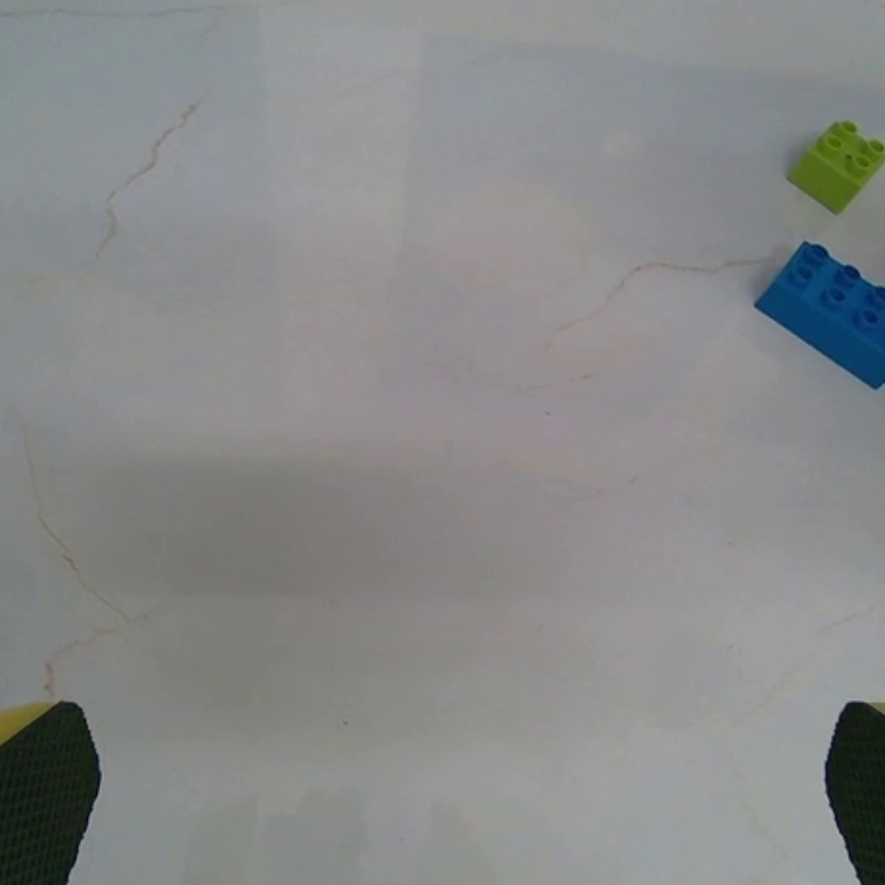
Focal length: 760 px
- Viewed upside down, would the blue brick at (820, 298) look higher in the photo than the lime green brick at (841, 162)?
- Yes
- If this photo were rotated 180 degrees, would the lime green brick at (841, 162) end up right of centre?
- No
